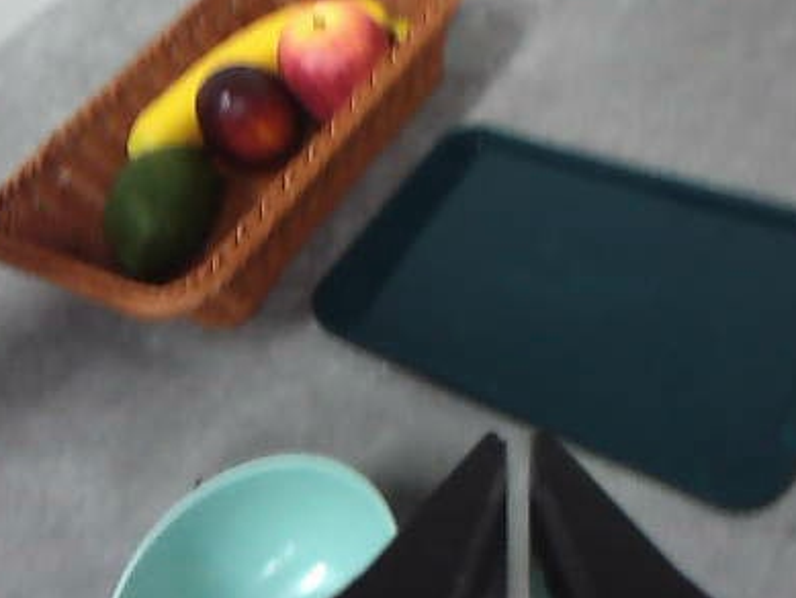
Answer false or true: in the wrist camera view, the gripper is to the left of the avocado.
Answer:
False.
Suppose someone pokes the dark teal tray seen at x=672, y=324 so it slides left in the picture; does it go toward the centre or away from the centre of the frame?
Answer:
Toward the centre.
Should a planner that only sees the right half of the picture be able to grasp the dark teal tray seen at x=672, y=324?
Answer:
Yes.
